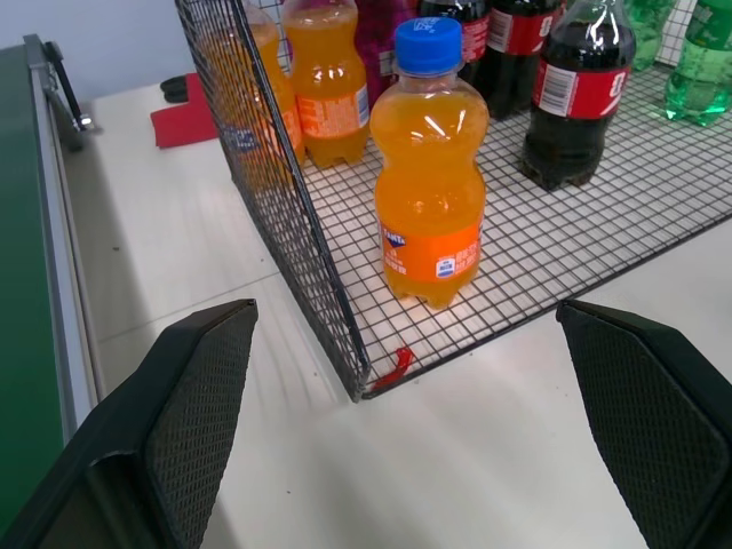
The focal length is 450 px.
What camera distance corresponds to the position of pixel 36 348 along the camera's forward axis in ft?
0.63

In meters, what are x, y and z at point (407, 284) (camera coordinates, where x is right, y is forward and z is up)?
(0.027, 0.281, -0.005)

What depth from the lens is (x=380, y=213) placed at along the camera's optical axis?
26.2 centimetres

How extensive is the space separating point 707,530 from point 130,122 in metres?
0.56

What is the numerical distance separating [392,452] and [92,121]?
473 millimetres

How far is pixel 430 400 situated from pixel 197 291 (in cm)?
17.7

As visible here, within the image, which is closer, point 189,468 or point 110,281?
point 189,468

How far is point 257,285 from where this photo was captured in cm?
31.2

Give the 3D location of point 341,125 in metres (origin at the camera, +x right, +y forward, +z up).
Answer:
(-0.019, 0.370, 0.124)

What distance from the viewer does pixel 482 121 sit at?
0.22 meters

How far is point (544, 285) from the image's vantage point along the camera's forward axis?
0.29 metres

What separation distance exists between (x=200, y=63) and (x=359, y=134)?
0.436ft

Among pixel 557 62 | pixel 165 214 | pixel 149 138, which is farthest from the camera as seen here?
pixel 149 138

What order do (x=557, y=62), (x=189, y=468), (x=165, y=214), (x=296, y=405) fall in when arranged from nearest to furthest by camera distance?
(x=189, y=468) < (x=296, y=405) < (x=557, y=62) < (x=165, y=214)

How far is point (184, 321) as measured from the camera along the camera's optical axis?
0.08 m

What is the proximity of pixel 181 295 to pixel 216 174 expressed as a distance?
0.14 meters

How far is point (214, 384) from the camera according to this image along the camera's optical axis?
78 mm

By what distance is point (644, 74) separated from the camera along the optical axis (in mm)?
477

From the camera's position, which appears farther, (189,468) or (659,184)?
(659,184)

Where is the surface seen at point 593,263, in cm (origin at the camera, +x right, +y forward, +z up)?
(15.5, 30.5, 0.8)

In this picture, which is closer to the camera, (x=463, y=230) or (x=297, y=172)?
(x=297, y=172)

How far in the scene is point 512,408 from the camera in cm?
23.7

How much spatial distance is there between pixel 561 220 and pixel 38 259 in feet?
1.10
